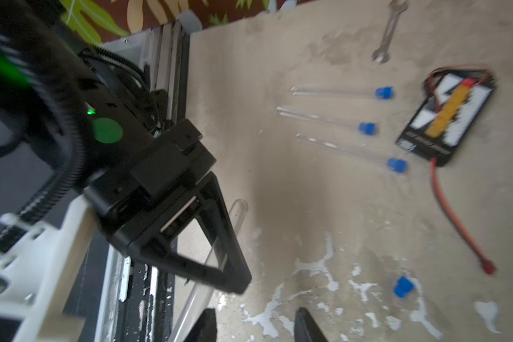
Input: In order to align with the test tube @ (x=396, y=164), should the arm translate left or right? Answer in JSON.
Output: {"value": "right"}
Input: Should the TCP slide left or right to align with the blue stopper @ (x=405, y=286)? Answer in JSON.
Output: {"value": "right"}
